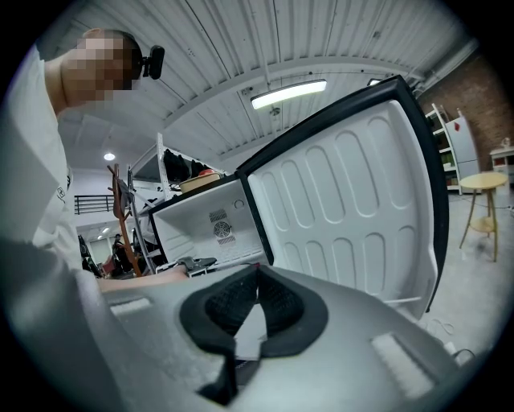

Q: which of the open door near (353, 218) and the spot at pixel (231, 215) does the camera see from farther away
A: the spot at pixel (231, 215)
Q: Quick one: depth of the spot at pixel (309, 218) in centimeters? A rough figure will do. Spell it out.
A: twenty-four centimetres
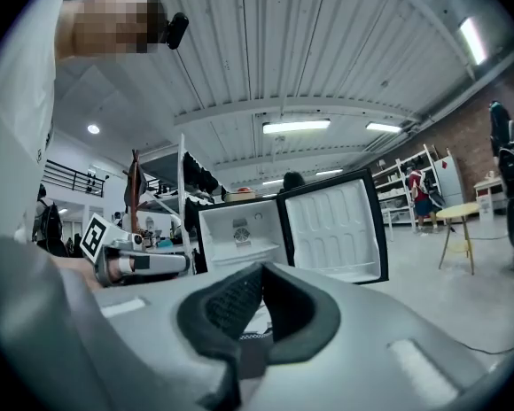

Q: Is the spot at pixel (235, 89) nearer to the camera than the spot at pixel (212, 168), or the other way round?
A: the spot at pixel (235, 89)
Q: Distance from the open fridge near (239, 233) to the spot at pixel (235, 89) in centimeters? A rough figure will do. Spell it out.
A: one hundred ninety-three centimetres
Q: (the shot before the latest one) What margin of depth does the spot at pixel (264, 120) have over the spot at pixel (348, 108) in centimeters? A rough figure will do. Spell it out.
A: two hundred thirty-two centimetres
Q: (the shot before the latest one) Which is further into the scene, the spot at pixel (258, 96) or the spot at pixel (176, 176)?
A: the spot at pixel (258, 96)
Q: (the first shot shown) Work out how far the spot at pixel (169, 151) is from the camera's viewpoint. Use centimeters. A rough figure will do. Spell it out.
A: eighty-five centimetres
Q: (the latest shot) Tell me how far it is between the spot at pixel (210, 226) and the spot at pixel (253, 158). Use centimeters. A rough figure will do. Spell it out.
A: three hundred thirty-five centimetres
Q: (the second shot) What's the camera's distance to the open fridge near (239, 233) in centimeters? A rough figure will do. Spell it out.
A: eighty-two centimetres
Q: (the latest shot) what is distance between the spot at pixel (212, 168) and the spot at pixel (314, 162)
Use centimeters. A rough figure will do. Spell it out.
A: three hundred twenty-six centimetres
